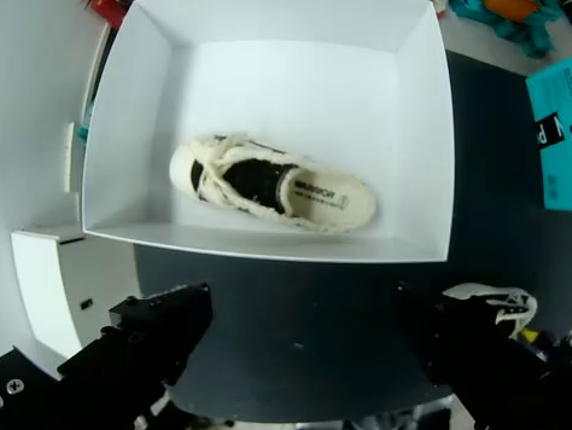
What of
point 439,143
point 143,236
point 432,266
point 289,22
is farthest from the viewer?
point 432,266

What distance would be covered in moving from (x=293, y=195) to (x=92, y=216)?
251 millimetres

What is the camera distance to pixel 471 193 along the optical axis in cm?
33.0

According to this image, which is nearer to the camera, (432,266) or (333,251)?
(333,251)

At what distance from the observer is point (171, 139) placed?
345 millimetres

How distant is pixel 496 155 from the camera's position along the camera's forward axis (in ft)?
1.058

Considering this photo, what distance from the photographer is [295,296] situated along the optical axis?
13.92 inches

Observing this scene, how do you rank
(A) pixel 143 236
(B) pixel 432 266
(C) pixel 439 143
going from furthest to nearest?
1. (B) pixel 432 266
2. (A) pixel 143 236
3. (C) pixel 439 143

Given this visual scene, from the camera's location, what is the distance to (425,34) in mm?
212

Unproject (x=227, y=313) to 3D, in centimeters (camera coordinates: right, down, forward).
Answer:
(-9.0, 14.9, 36.1)

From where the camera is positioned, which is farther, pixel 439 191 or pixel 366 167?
pixel 366 167

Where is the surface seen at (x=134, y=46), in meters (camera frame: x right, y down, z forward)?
(-0.208, -0.218, 0.240)

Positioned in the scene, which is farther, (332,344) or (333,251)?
(332,344)

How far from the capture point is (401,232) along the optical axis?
0.317 meters

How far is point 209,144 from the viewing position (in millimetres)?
272

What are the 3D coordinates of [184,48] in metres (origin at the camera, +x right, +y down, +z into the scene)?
(-0.175, -0.270, 0.333)

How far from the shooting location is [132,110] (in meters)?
0.279

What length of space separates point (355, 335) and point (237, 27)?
0.495 m

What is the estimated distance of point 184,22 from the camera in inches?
10.61

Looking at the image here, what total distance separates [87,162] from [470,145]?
1.748ft

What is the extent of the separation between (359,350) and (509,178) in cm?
40.2

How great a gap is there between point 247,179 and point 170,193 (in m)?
0.141

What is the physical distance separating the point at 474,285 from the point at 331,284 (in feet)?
0.804
